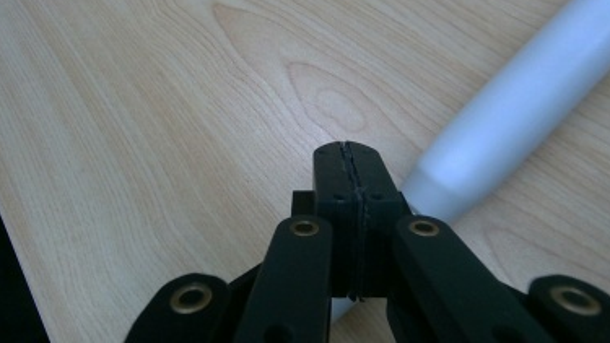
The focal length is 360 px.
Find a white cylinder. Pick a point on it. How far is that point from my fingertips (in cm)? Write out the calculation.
Where the fingertips would meet: at (341, 168), depth ~ 11.2 cm
White cylinder: at (532, 93), depth ~ 11.4 cm
Ahead = object depth - fingertip depth = 11.4 - 11.2 = 0.2 cm
Right of the fingertips ~ 6.3 cm
Down from the fingertips ~ -2.4 cm
Straight-line distance = sqrt(ahead**2 + right**2 + down**2) = sqrt(0.2**2 + 6.3**2 + (-2.4)**2) = 6.7 cm
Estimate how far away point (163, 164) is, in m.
0.142
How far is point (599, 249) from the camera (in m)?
0.105
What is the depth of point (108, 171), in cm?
14.5
